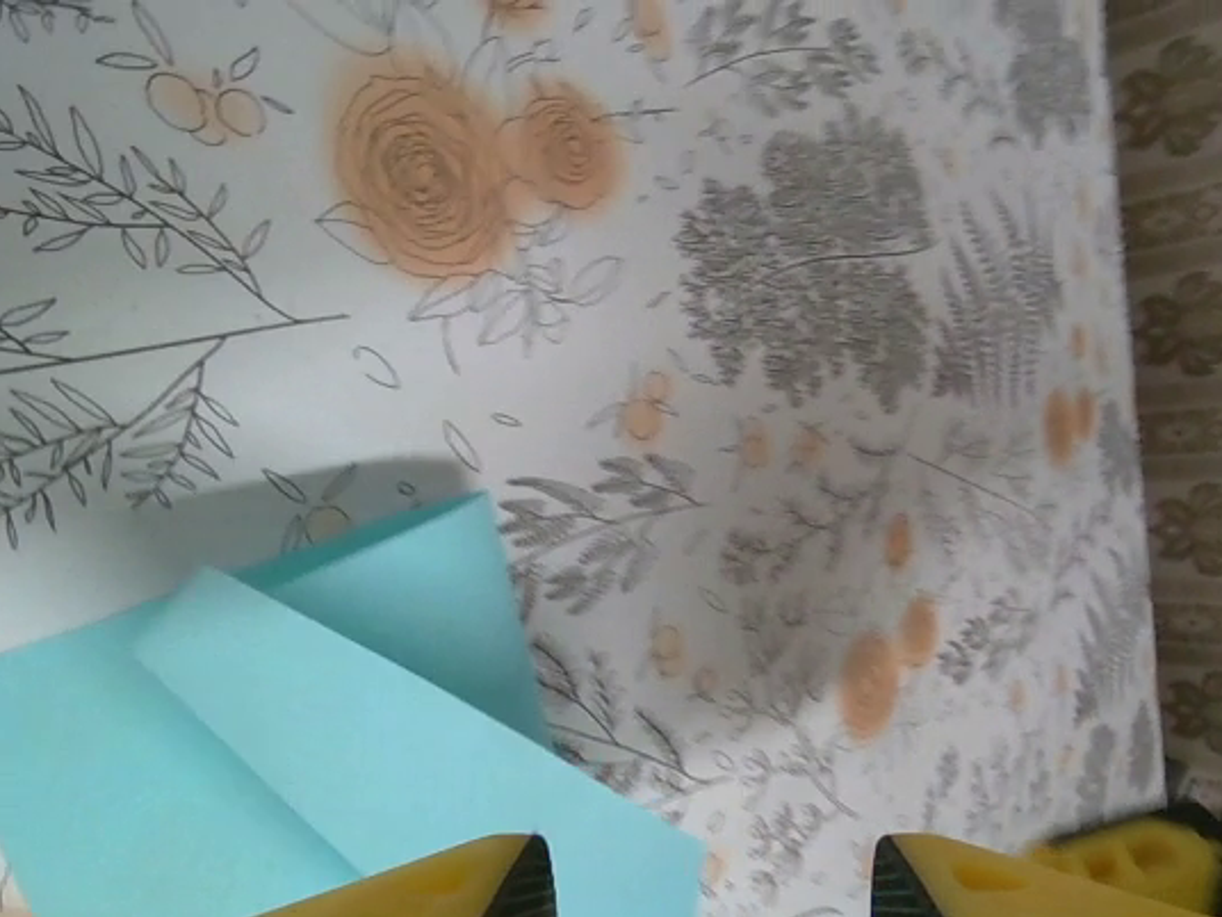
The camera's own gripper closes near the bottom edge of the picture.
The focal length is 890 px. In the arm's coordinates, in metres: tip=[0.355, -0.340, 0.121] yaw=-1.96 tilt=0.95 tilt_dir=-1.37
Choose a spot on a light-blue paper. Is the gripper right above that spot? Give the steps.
Light-blue paper: pixel (169, 781)
Where the gripper would land: (276, 747)
Error right in the image ≈ -0.018 m
Error up in the image ≈ -0.003 m
Image right, in the arm's axes = (cos(yaw), sin(yaw)) = (cos(-1.96), sin(-1.96)) = (-0.379, -0.925)
Image up, in the arm's axes = (-sin(yaw), cos(yaw)) = (0.925, -0.379)
Move = error right × image right + error up × image up = -0.018 × (-0.379, -0.925) + (-0.003) × (0.925, -0.379) = (0.004, 0.018) m
Goal = tip + move = (0.355, -0.340) + (0.004, 0.018) = (0.359, -0.322) m
Length of the move = √(0.004² + 0.018²) = 0.018 m
Lined up (within 0.02 m)? 0.018 < 0.02, so yes
